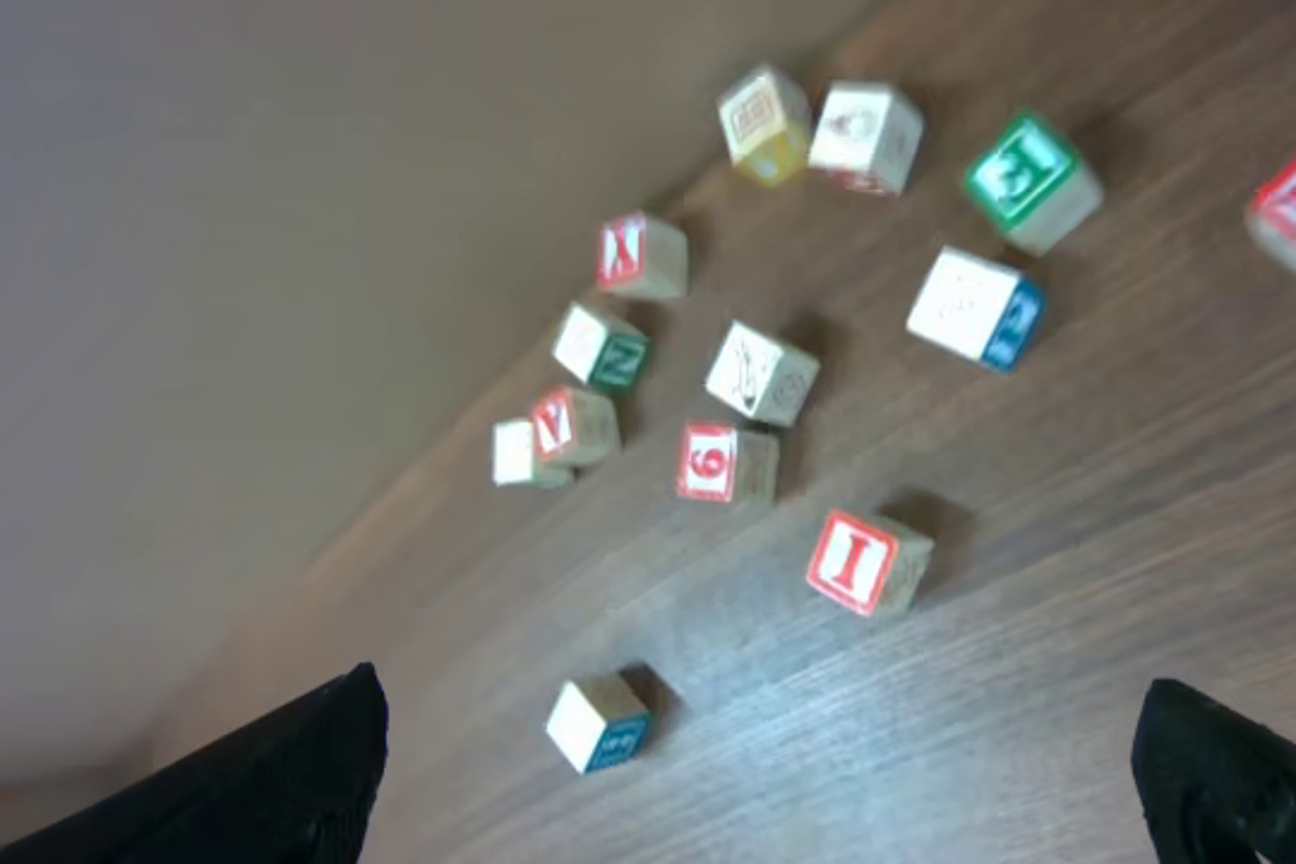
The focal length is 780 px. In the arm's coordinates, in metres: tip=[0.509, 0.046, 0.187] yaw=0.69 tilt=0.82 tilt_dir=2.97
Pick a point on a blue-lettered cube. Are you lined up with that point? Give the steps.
Blue-lettered cube: at (978, 308)
Going straight down, the gripper lands at: (1112, 617)
Offset right in the image ≈ -0.031 m
Offset up in the image ≈ 0.104 m
Image right, in the arm's axes = (cos(yaw), sin(yaw)) = (cos(0.69), sin(0.69)) = (0.771, 0.637)
Image up, in the arm's axes = (-sin(yaw), cos(yaw)) = (-0.637, 0.771)
Move = offset right × image right + offset up × image up = -0.031 × (0.771, 0.637) + 0.104 × (-0.637, 0.771) = (-0.090, 0.060) m
New position = tip + move = (0.509, 0.046) + (-0.090, 0.060) = (0.419, 0.106) m
Distance to move = √((-0.090)² + 0.060²) = 0.108 m
Lined up (within 0.02 m)? 0.108 ≥ 0.02, so no
